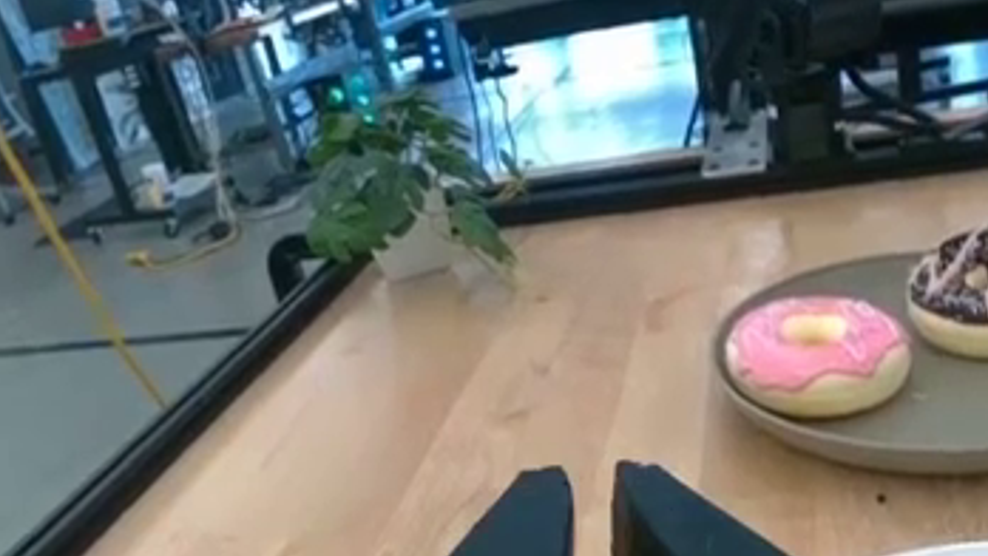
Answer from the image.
gripper aperture needed for the tiny cream donut at (819, 350)? [inches] Digits only. Answer: 3.2
Can you estimate how far the tiny cream donut at (819, 350) is from the grey plate at (983, 415)? [inches] Digits only. Answer: 2.9
